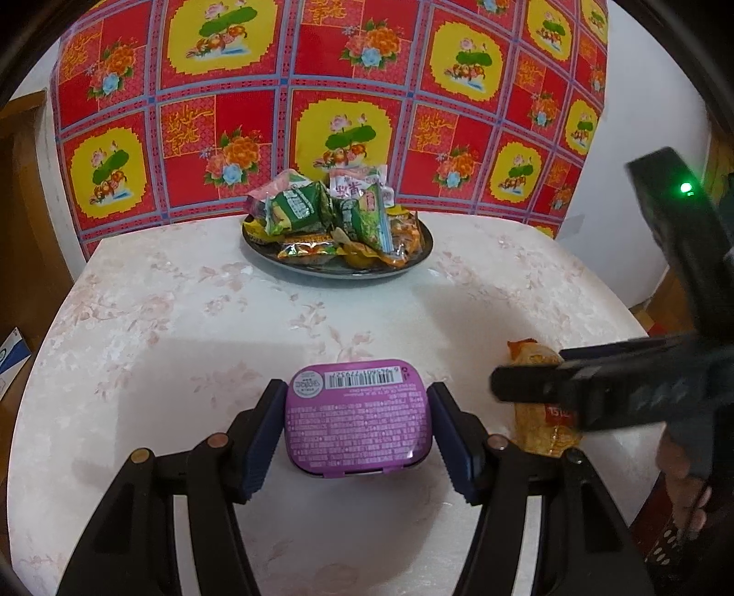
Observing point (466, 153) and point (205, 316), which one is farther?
point (466, 153)

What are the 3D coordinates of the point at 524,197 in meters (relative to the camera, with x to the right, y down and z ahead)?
(0.302, -0.206, 0.406)

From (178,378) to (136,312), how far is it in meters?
0.078

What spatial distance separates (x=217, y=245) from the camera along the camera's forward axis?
0.235 metres

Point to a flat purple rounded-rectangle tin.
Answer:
[358,415]

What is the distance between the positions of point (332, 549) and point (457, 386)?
0.369 feet

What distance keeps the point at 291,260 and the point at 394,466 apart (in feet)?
0.489

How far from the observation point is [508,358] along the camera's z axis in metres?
0.176

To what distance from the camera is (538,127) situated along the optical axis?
1.001 ft

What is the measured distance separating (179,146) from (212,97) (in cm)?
6.5

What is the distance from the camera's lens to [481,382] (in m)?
0.159

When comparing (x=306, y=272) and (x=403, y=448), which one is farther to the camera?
(x=306, y=272)

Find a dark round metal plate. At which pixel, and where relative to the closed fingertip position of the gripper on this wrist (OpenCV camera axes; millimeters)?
(413, 264), offset (45, -72, 79)

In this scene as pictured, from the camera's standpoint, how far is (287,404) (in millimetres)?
107

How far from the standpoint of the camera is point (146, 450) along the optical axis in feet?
0.206

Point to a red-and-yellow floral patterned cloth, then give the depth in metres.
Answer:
(321, 92), 0.232 metres

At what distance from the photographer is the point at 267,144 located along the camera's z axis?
258 mm

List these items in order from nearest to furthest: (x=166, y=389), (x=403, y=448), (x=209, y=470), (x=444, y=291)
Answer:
(x=209, y=470) → (x=403, y=448) → (x=166, y=389) → (x=444, y=291)

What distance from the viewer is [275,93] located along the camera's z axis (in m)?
0.218

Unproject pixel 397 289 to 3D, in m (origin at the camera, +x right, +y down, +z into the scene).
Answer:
(0.033, -0.018, 0.216)
